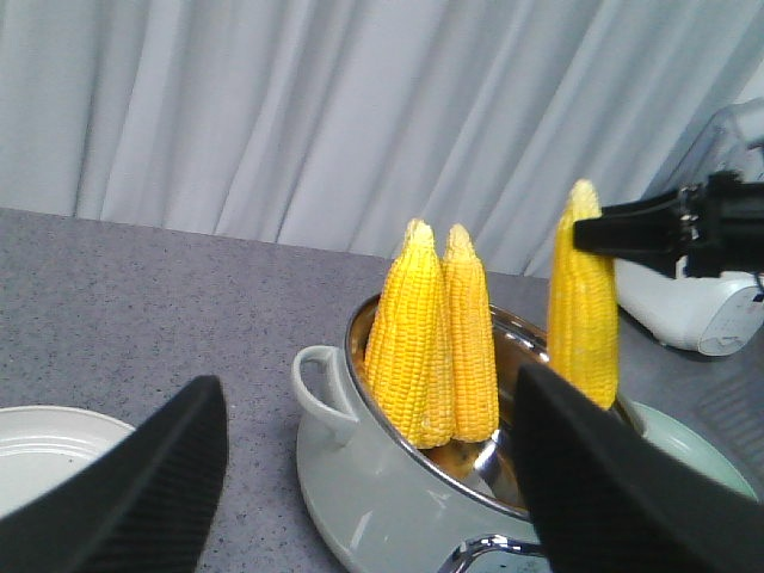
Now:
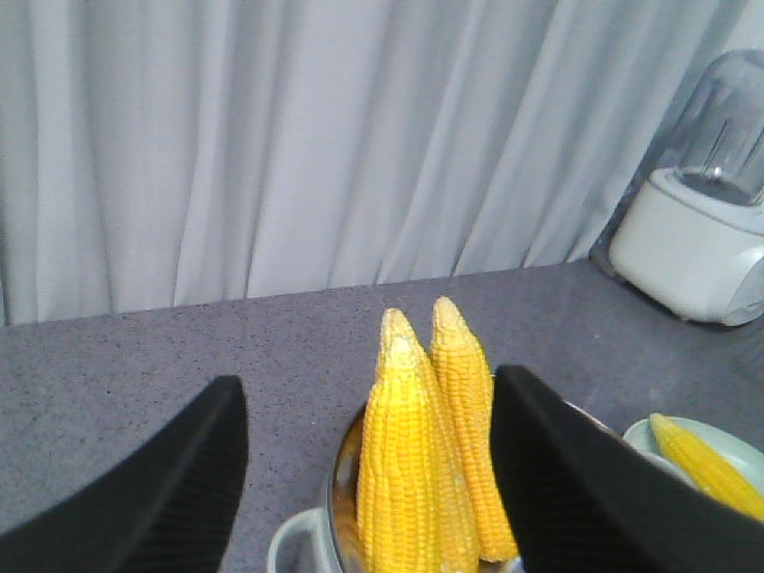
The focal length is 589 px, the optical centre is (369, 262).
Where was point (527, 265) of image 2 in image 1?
[526, 274]
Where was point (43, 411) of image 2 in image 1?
[100, 280]
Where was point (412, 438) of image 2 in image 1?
[420, 299]
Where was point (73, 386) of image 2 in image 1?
[126, 269]
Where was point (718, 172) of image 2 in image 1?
hidden
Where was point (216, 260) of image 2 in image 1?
[259, 201]
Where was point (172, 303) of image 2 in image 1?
[213, 233]
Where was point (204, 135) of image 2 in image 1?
[274, 83]
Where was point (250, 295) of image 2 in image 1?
[280, 241]
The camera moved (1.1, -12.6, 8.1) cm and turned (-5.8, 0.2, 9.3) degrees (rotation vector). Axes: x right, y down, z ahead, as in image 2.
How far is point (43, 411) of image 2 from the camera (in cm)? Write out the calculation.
Match in image 1: (100, 280)
Lens distortion: small
Corrected for the turn = (100, 280) rotated by (5.8, -0.2, -9.3) degrees = (100, 264)
Disparity in y = 264 − 411 = -147 px
Pixels from centre = 264 − 262 = 2 px
Depth = (focal length × move down − pixels from centre × move ahead) ÷ disparity = (589 × (-12.6) − 2 × 8.1) ÷ (-147) = (-7421.4 − 16.2) ÷ (-147) = -7437.6 ÷ (-147) = 50.6 cm
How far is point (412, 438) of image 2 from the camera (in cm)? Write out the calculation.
Match in image 1: (420, 299)
Lens distortion: small
Corrected for the turn = (420, 299) rotated by (5.8, -0.2, -9.3) degrees = (418, 231)
Disparity in y = 231 − 438 = -207 px
Pixels from centre = 231 − 262 = -31 px
Depth = (focal length × move down − pixels from centre × move ahead) ÷ disparity = (589 × (-12.6) − (-31) × 8.1) ÷ (-207) = (-7421.4 − (-251.1)) ÷ (-207) = -7170.3 ÷ (-207) = 34.6 cm
